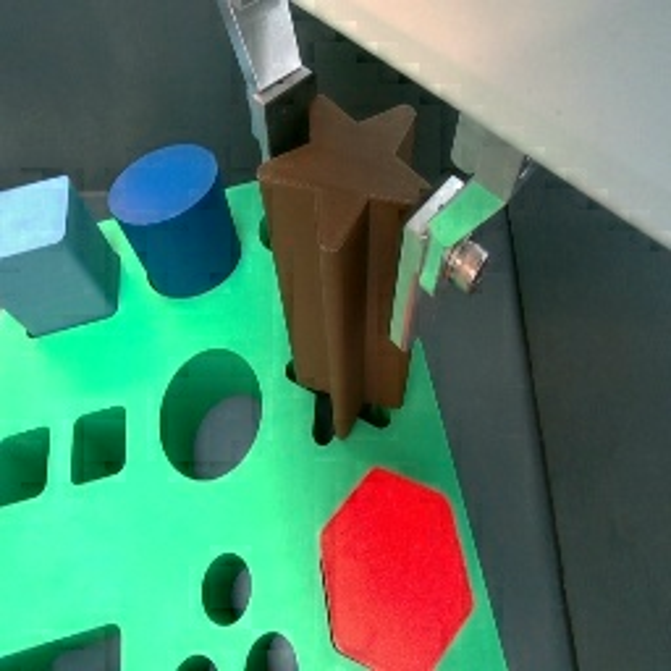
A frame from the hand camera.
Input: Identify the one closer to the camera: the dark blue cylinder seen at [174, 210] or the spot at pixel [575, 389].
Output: the dark blue cylinder seen at [174, 210]
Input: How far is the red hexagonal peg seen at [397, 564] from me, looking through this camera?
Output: 5.1 inches
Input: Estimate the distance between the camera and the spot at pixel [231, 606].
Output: 8.4 inches
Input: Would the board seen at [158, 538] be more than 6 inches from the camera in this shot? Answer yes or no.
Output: yes
